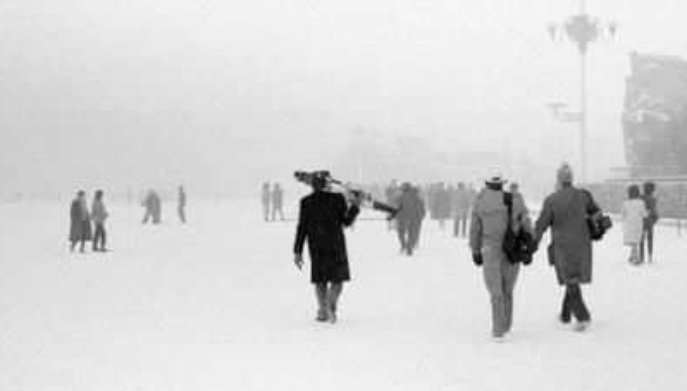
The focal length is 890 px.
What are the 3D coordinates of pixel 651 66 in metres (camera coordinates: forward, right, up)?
(4.33, 1.53, 0.64)

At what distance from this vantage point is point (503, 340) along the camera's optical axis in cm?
1176

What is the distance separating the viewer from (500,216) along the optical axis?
942 cm

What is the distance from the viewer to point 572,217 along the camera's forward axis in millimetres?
11202

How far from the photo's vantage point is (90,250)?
2918 cm

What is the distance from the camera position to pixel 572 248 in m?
11.3

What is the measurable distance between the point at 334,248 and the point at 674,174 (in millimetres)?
2248

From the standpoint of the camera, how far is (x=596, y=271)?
72.7 feet

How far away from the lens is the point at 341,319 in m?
13.1

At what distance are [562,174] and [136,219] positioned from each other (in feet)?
128

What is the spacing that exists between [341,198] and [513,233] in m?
6.79

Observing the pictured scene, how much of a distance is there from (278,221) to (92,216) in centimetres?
2459

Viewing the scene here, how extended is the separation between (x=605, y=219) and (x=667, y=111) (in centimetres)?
452

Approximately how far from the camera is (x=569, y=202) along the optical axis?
1125 centimetres

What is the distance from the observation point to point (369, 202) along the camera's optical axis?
2.38m

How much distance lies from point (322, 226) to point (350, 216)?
58.5 inches

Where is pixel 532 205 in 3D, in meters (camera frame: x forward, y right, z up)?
(16.08, 3.44, -0.19)

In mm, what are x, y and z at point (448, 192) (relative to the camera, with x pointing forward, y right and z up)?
(8104, 957, 31)
